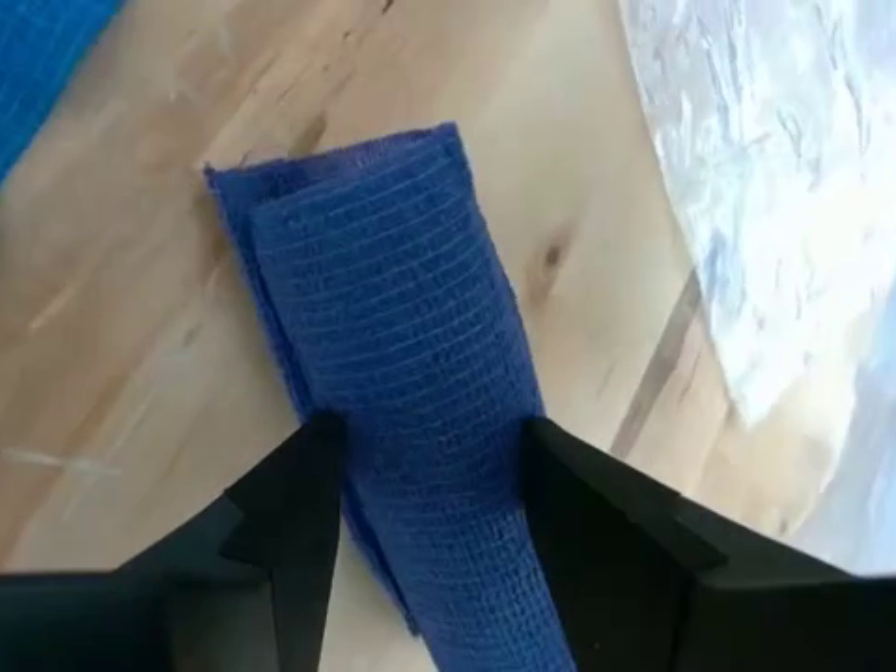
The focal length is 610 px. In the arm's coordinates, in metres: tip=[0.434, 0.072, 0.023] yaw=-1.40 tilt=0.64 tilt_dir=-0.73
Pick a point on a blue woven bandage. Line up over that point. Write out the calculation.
Blue woven bandage: at (409, 465)
Going straight down, the gripper lands at: (432, 440)
Gap right in the image ≈ -0.005 m
Gap up in the image ≈ -0.004 m
Image right, in the arm's axes = (cos(yaw), sin(yaw)) = (cos(-1.40), sin(-1.40)) = (0.170, -0.985)
Image up, in the arm's axes = (-sin(yaw), cos(yaw)) = (0.985, 0.170)
Move = gap right · image right + gap up · image up = -0.005 · (0.170, -0.985) + (-0.004) · (0.985, 0.170) = (-0.005, 0.004) m
Target = tip + move = (0.434, 0.072) + (-0.005, 0.004) = (0.429, 0.076) m
Distance to move = √((-0.005)² + 0.004²) = 0.006 m
Lined up before moving (within 0.02 m)? 0.006 < 0.02, so yes
